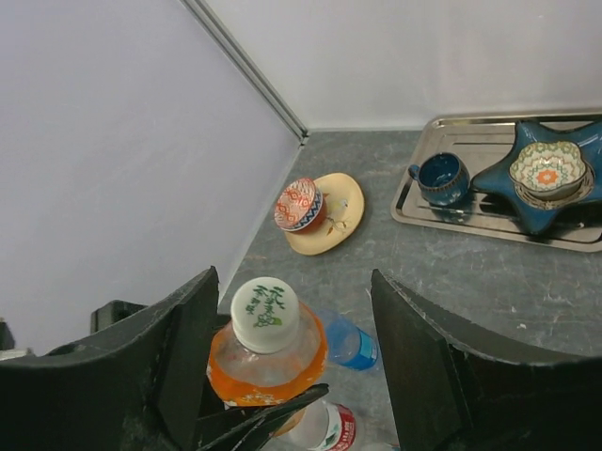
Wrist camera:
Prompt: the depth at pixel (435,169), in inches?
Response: 26.1 inches.

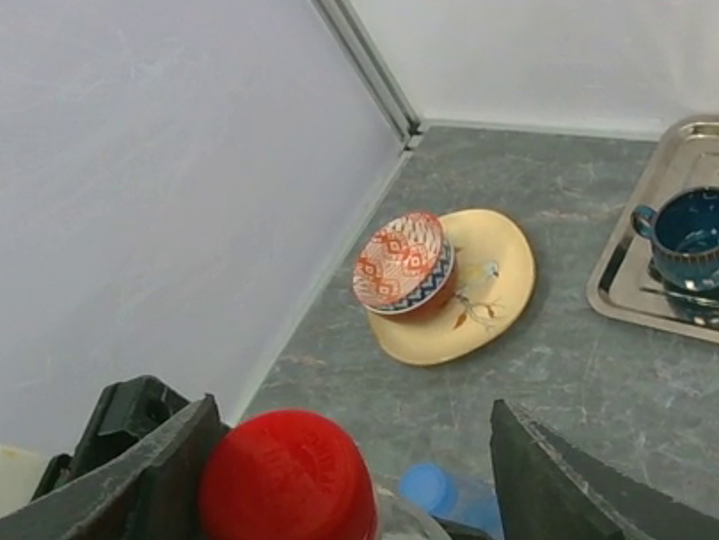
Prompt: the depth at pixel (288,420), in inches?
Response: 5.0 inches.

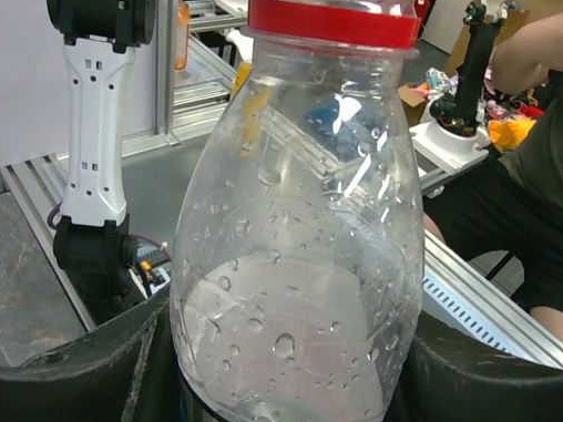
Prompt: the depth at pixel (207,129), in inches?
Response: 36.0 inches.

